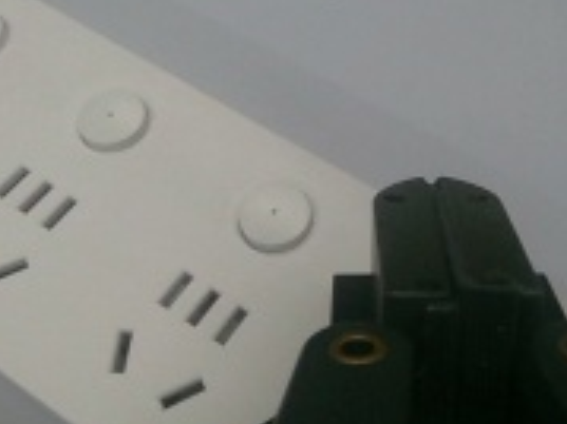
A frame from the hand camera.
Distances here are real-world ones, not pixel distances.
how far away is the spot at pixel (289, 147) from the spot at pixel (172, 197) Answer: ~2.6 centimeters
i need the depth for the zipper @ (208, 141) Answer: Not in view
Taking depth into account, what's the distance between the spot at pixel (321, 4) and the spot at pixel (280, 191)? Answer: ~8.9 centimeters
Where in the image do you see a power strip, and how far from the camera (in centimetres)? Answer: (17, 194), 14.0 centimeters
